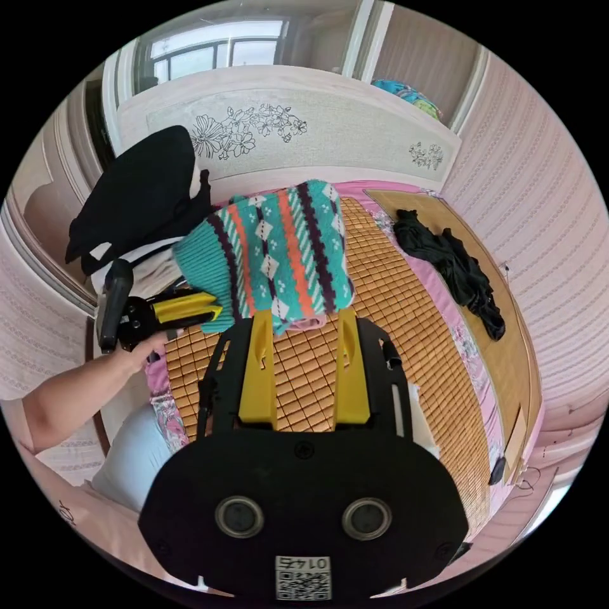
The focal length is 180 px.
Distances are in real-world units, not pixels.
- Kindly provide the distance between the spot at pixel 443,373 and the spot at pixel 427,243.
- 46.1cm.
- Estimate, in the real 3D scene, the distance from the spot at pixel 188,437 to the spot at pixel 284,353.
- 27.6cm.
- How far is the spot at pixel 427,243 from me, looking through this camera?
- 54.4cm.
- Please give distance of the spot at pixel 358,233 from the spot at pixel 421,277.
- 24.8cm.
